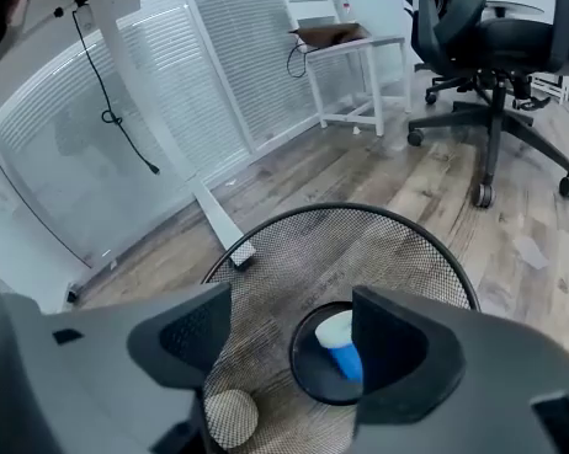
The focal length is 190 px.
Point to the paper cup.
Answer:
[339, 348]

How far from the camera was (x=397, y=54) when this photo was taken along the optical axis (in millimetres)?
1209

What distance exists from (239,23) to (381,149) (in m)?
0.90

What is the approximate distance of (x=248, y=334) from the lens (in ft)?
1.29

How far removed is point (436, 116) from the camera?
19.63 inches

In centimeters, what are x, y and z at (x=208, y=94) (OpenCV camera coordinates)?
(-36.1, -60.2, 69.0)

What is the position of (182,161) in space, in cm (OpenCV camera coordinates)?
(-31.1, -18.9, 50.1)

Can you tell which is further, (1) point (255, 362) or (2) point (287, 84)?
(2) point (287, 84)

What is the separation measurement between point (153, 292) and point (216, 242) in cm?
27.4

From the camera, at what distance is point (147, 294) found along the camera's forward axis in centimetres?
55.0

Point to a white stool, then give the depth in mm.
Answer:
(344, 47), 517 mm

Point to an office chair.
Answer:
[487, 26]

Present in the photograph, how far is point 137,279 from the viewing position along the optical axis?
61.5cm

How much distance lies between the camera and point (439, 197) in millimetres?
442

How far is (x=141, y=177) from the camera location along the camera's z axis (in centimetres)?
71.9

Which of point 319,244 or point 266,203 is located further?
point 266,203

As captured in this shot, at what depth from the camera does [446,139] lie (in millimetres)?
578

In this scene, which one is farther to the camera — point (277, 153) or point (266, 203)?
point (277, 153)

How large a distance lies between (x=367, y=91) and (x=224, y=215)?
1534 millimetres

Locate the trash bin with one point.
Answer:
[352,212]

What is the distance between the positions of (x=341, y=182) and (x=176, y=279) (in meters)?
0.64

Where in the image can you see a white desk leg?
(160, 131)
